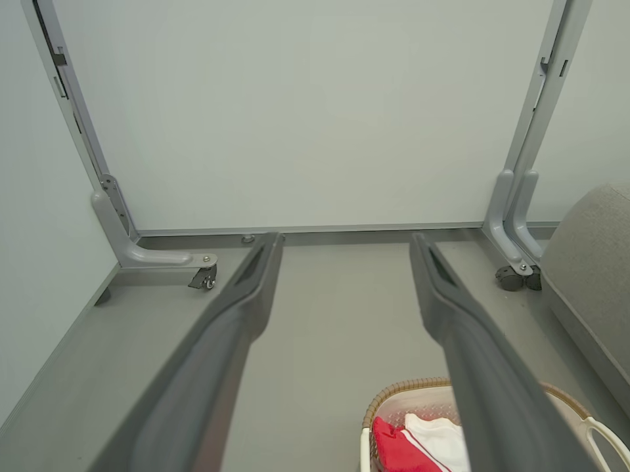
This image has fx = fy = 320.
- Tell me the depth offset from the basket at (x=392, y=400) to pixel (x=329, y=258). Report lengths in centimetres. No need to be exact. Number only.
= 45
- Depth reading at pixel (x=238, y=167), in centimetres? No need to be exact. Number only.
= 75
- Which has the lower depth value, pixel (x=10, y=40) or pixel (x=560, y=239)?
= pixel (x=10, y=40)
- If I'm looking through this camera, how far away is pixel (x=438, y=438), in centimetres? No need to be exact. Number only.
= 39
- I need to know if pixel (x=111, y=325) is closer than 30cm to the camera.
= no
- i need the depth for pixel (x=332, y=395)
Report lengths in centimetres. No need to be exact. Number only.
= 57
